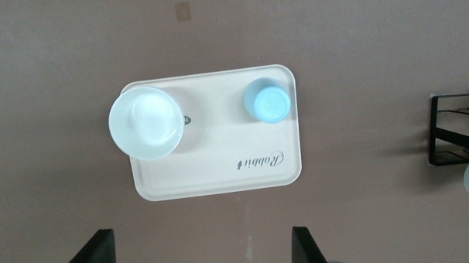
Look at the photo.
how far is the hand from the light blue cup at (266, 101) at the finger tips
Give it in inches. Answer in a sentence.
Right now, the light blue cup at (266, 101) is 11.6 inches from the gripper tips.

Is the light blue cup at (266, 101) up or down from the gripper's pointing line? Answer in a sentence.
To aim directly at the light blue cup at (266, 101), the end effector must shift, in its own frame, up.

